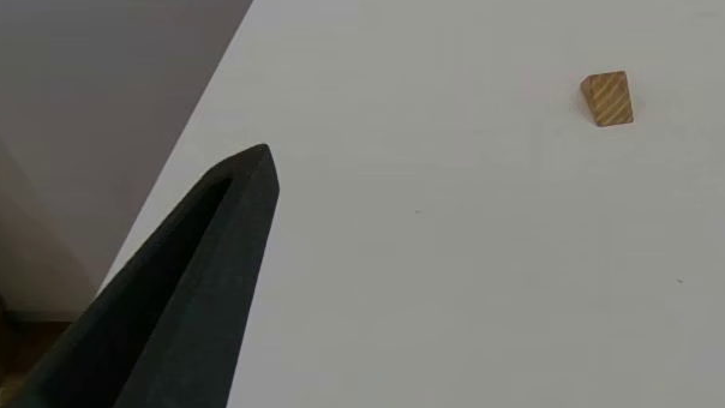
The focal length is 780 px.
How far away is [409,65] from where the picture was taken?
56.9 centimetres

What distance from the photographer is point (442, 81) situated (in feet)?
1.799

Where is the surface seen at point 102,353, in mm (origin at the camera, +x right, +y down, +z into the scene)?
(-27, 16, 90)

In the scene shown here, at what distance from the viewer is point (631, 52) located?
1.774 ft

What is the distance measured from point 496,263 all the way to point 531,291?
0.027 metres

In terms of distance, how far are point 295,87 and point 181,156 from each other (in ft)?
0.312

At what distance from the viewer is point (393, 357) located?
386 millimetres

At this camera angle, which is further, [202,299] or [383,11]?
[383,11]

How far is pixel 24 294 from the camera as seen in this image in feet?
4.481

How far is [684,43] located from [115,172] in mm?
753

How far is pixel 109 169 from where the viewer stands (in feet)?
3.482

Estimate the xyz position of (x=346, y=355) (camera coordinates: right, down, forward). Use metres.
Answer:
(-0.006, 0.075, 0.391)

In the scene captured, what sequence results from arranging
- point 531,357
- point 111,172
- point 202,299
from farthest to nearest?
point 111,172 > point 531,357 > point 202,299

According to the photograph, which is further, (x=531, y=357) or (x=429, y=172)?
(x=429, y=172)

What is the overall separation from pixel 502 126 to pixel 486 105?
2.5 cm

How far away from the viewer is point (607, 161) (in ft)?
1.511

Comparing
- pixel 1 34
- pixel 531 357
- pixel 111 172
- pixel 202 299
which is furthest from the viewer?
pixel 111 172

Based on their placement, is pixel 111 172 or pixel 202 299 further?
pixel 111 172

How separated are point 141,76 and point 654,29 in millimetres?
597

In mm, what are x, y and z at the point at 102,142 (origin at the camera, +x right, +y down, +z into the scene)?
(-307, -76, 1027)

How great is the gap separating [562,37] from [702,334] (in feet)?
0.924

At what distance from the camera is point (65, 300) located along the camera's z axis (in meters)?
1.363

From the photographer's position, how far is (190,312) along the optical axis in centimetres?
9.1
